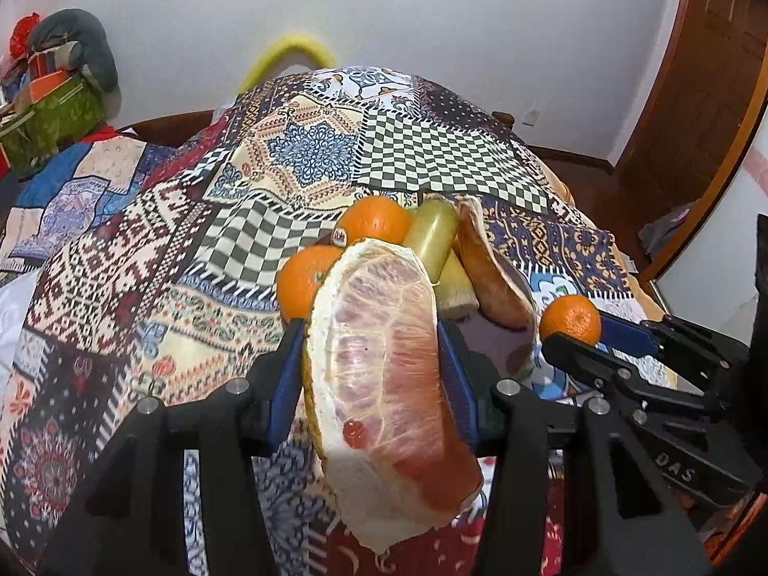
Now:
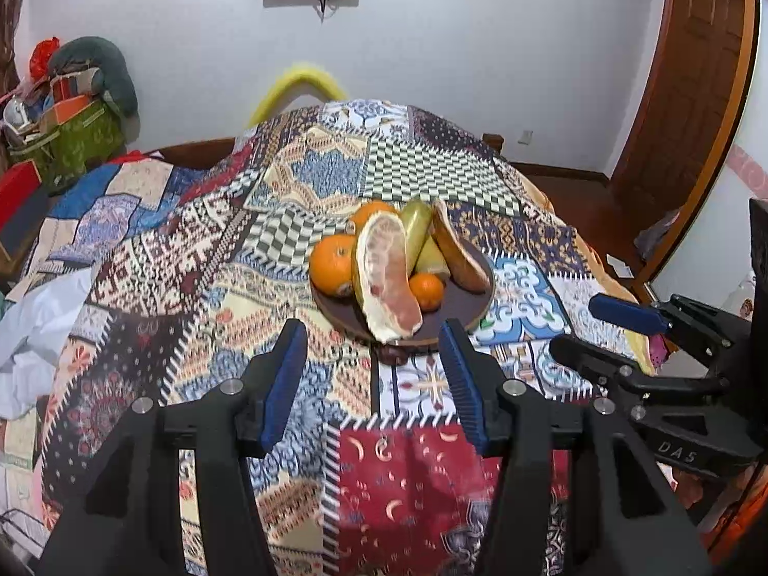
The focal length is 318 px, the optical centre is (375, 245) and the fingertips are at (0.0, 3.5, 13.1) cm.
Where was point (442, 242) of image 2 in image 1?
[468, 255]
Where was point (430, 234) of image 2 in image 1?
[452, 245]
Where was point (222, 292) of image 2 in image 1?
[160, 331]
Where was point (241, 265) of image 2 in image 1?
[186, 290]
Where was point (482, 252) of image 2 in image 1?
[514, 267]
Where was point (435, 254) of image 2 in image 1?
[458, 275]
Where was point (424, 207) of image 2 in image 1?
[446, 207]
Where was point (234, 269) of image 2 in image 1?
[177, 295]
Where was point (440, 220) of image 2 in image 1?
[472, 228]
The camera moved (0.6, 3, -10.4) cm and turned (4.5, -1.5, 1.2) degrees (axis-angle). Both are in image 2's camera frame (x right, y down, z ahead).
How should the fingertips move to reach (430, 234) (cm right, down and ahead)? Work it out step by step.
In image 1: (452, 245)
Lens distortion: small
Corrected for the turn = (452, 245) rotated by (-4.5, 1.5, -1.2) degrees = (461, 268)
Shift in y = 268 - 234 = 34 px
Pixels from centre = 268 - 245 = 23 px
Depth = (focal length · move down - pixels from centre · move ahead) / shift = (318 · 3 - 23 · (-10.4)) / 34 = (954 - (-239.2)) / 34 = 1193.2 / 34 = 35.1 cm
Right of the camera ≈ 6.2 cm
Down from the camera ≈ -1.3 cm
Offset = (right, down, depth) - fingertips = (6.2, -1.3, 35.1) - (0.0, 3.5, 13.1) = (6.2, -4.8, 22.0) cm
Is that point where the fingertips would close? no
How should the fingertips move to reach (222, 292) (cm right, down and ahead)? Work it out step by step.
In image 1: (160, 331)
Lens distortion: too large to triangulate
Estimated depth ≈ 27.6 cm
Right of the camera ≈ -14.5 cm
Down from the camera ≈ 4.5 cm
Offset = (right, down, depth) - fingertips = (-14.5, 4.5, 27.6) - (0.0, 3.5, 13.1) = (-14.5, 1.0, 14.5) cm
Is that point where the fingertips would close? no
